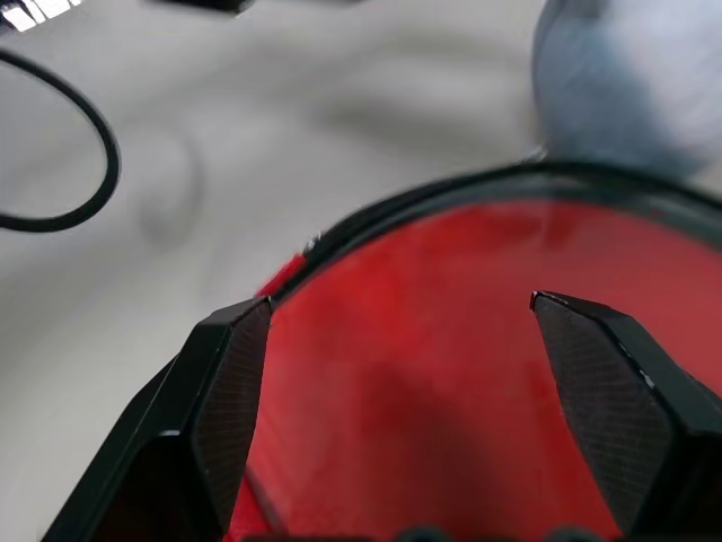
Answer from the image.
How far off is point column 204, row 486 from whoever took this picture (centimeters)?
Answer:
Roughly 6.4cm.
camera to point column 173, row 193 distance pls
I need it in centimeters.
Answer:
Roughly 23.6cm.
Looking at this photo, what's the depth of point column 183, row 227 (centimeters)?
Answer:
Roughly 21.9cm.
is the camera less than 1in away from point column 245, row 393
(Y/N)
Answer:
N.
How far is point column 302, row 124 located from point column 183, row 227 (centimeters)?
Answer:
Roughly 8.9cm.
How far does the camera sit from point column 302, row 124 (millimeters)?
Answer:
Roughly 252mm.
